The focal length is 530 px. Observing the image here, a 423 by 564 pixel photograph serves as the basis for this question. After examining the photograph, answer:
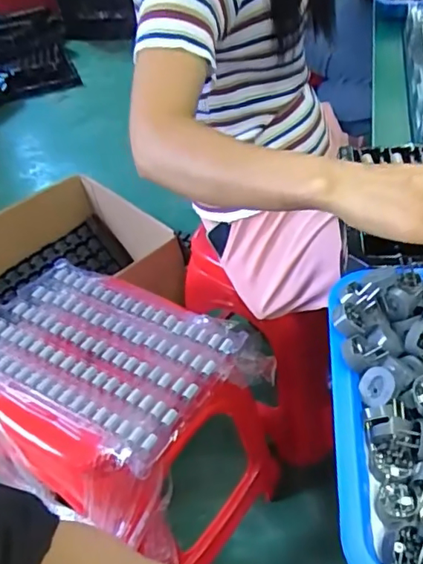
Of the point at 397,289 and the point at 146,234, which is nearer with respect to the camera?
the point at 397,289

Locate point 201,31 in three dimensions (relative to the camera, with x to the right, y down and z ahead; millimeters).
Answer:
(-7, -252, 581)

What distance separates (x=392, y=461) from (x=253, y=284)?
0.523 m

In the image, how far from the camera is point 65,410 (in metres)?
0.720

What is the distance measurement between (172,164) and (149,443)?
341mm

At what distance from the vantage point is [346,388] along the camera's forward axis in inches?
14.64

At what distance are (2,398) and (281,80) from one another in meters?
0.595

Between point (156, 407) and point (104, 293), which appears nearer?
point (156, 407)

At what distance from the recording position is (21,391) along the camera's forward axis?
0.758m

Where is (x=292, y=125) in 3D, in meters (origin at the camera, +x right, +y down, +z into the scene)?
(0.125, -0.231, 0.823)

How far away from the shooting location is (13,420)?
745mm

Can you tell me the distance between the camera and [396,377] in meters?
0.356

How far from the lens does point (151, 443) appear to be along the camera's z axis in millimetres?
658

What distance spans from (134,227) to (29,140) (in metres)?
1.359

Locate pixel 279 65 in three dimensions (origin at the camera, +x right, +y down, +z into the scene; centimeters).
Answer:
(9.7, -29.2, 75.8)

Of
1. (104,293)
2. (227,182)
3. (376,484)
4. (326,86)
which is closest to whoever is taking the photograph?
(376,484)

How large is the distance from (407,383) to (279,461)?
32.01 inches

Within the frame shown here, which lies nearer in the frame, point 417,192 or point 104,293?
point 417,192

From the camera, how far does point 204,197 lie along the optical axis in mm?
518

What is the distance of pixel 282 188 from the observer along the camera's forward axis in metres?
0.452

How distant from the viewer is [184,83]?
55.2 centimetres

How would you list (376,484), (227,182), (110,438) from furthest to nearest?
(110,438) > (227,182) > (376,484)

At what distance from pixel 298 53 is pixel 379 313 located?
0.502 metres
